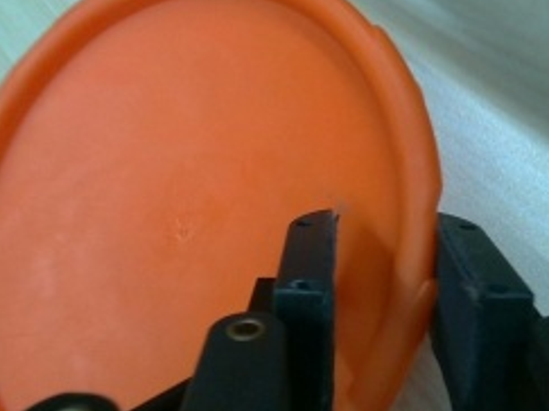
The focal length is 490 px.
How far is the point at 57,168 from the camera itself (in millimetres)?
151

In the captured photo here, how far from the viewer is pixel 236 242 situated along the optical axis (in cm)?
11.6

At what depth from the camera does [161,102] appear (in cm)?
14.3

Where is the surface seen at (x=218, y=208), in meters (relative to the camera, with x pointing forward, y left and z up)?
(0.123, 0.013, -0.001)

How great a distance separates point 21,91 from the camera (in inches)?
6.38

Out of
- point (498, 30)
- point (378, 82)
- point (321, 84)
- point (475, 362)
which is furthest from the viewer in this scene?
point (498, 30)

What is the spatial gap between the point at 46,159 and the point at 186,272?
0.07 meters

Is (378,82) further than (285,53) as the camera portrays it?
No

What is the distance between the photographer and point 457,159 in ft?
0.42

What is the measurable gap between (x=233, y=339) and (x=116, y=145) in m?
0.10

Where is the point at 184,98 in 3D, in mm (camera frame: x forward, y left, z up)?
(140, 24, 30)

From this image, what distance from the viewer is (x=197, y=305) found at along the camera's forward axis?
114 mm

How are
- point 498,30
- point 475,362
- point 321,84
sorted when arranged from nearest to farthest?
point 475,362
point 321,84
point 498,30

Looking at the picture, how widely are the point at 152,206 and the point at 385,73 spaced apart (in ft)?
0.23

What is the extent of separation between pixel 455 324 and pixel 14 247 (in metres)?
0.12

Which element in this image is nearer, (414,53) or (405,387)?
(405,387)

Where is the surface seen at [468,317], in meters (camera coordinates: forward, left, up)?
(0.069, -0.028, -0.016)

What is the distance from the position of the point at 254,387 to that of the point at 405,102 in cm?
5.9

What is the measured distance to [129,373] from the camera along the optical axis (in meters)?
0.11

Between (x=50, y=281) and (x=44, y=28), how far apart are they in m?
0.12

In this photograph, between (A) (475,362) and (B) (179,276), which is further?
(B) (179,276)

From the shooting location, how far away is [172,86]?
0.14m

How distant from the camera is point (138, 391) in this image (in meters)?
0.11
